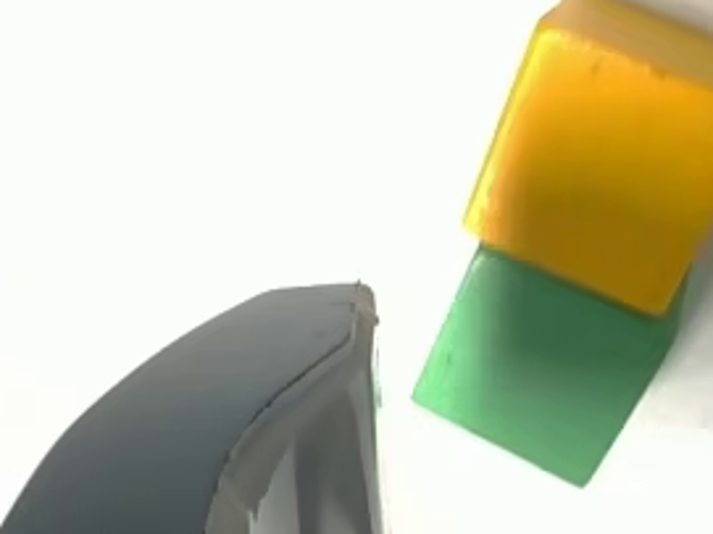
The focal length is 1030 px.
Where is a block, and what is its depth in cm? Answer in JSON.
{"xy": [638, 111], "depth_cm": 17.0}
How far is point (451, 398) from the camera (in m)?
0.213
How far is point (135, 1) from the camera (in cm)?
23.4
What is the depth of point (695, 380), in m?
0.232
